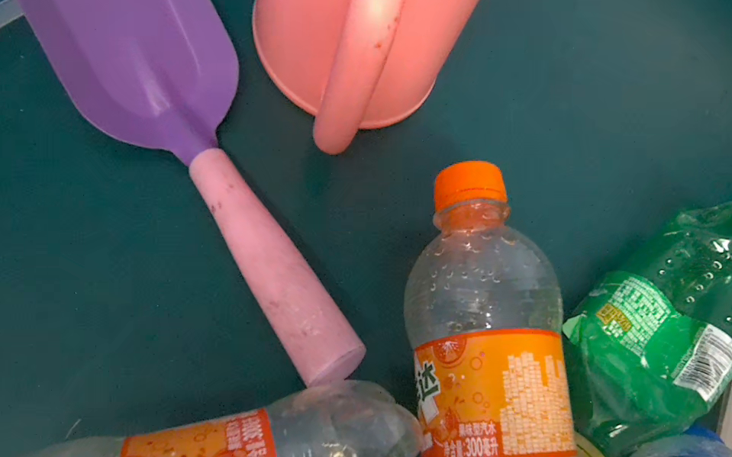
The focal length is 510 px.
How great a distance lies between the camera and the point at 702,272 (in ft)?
0.745

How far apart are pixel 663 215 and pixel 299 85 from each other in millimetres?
212

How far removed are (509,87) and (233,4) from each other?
0.149m

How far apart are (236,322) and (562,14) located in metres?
0.259

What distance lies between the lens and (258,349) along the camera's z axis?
207mm

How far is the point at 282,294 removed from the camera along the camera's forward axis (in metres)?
0.189

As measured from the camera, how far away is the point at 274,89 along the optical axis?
25.1 cm

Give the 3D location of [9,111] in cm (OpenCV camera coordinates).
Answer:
(-14.1, -4.2, 21.7)

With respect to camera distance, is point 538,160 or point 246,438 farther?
point 538,160

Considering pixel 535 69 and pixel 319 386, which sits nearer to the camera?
pixel 319 386

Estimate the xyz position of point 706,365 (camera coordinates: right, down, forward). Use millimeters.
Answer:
(144, 55, 206)

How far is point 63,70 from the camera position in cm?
21.4

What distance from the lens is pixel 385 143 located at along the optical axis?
0.256 metres

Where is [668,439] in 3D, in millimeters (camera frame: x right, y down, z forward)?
(125, 81, 200)

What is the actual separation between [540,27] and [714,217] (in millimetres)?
143

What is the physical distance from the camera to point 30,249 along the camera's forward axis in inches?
7.90

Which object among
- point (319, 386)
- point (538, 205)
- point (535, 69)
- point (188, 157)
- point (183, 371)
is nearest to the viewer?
point (319, 386)

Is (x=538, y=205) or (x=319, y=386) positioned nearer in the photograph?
(x=319, y=386)

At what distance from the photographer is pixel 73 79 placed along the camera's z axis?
21.5 cm

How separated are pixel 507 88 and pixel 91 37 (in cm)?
20.2

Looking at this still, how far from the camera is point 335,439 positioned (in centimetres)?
14.9

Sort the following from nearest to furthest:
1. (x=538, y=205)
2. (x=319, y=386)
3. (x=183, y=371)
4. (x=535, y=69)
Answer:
(x=319, y=386), (x=183, y=371), (x=538, y=205), (x=535, y=69)

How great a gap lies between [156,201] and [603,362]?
0.654 feet
